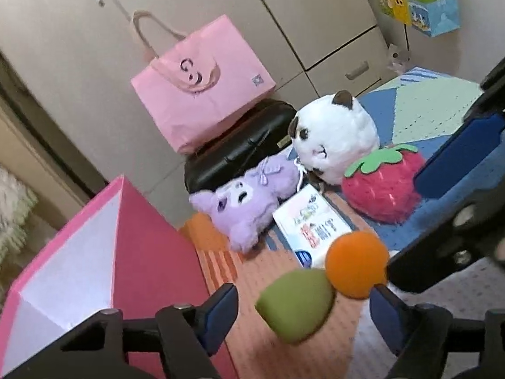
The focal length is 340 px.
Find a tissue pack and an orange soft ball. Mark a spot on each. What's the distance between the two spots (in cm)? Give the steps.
Tissue pack: at (311, 225), depth: about 24.0 cm
Orange soft ball: at (356, 264), depth: about 18.2 cm
Gap across the image: about 3.1 cm
Depth gap = 24.0 - 18.2 = 5.8 cm
Total distance = sqrt(gap across the image^2 + depth gap^2) = sqrt(3.1^2 + 5.8^2) = 6.6 cm
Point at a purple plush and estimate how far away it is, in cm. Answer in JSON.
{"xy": [244, 205], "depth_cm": 27.7}
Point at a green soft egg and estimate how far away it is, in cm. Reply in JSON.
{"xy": [296, 308], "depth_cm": 18.9}
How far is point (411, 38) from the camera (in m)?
0.944
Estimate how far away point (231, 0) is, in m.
0.797
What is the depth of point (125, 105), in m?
0.802
